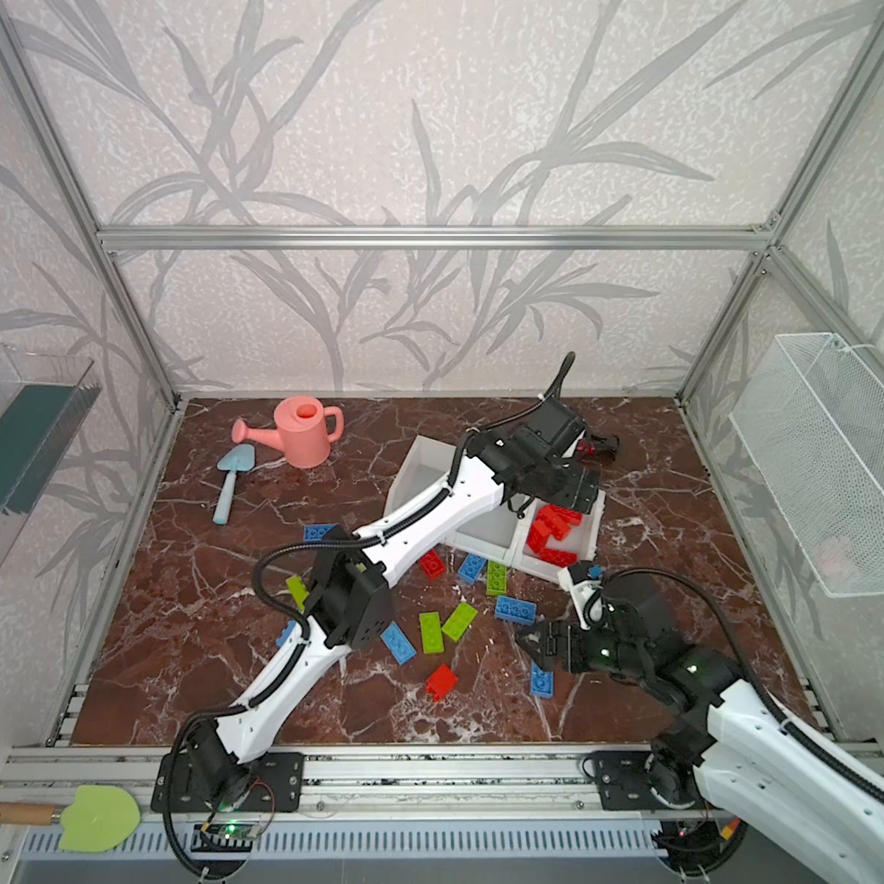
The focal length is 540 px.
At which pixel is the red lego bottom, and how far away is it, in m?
(443, 679), 0.817 m
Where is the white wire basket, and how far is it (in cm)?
(879, 505), 63.0 cm
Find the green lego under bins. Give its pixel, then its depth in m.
(496, 571), 0.939 m
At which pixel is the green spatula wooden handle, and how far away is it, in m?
(99, 818), 0.723 m
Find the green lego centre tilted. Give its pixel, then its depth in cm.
(457, 621), 89.1 cm
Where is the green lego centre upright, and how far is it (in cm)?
(431, 632), 88.5 cm
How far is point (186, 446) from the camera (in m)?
1.145
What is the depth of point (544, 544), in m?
0.971
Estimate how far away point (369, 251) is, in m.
1.006
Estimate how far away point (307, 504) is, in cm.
104.7
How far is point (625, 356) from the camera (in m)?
1.211
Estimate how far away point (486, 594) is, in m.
0.922
